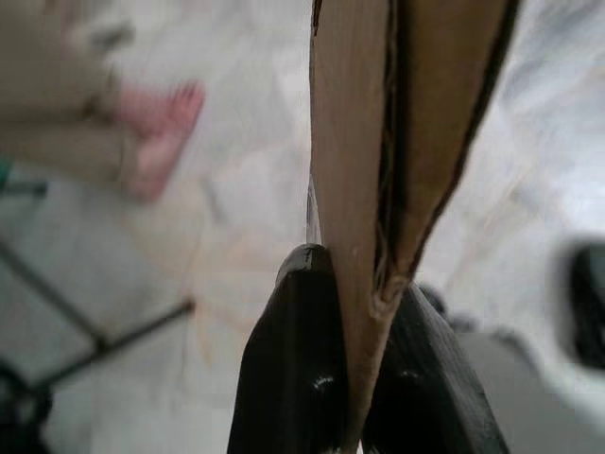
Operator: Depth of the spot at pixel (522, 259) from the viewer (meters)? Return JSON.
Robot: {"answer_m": 0.590}
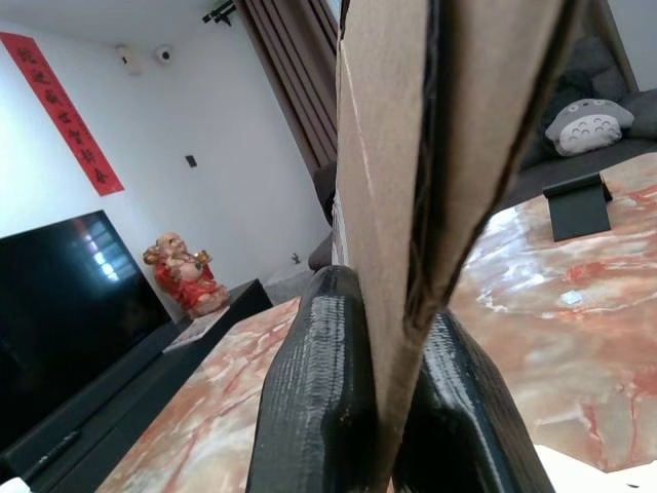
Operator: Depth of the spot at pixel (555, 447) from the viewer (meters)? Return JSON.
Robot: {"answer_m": 0.275}
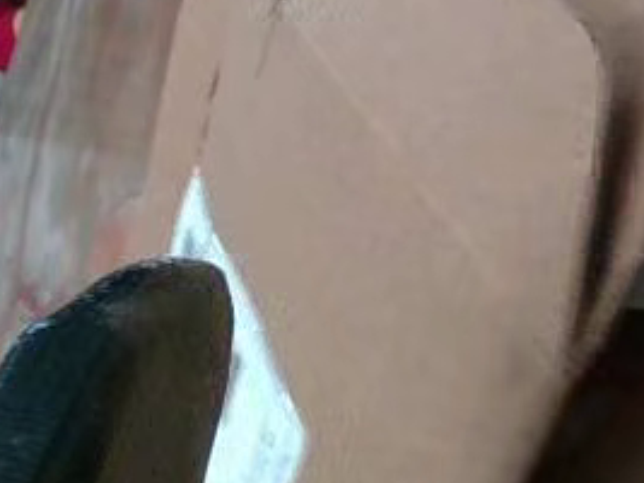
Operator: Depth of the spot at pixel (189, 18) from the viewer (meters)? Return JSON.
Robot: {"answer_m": 0.265}
